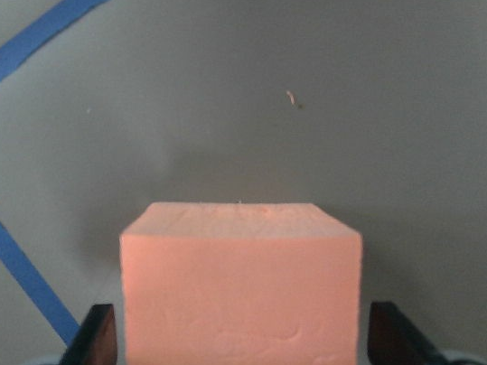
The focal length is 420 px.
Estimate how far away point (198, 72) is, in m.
0.159
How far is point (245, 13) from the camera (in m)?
0.156
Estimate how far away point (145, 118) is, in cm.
16.2
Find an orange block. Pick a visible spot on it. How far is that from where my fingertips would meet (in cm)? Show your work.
Where the fingertips would meet: at (242, 312), depth ≈ 15.9 cm
Orange block: at (241, 292), depth ≈ 10.8 cm
Forward = object depth - fingertip depth = 10.8 - 15.9 = -5.1 cm
Right of the fingertips ≈ -0.4 cm
Down from the fingertips ≈ -1.8 cm
Total distance = √(forward² + right² + down²) = √((-5.1)² + (-0.4)² + (-1.8)²) = 5.4 cm
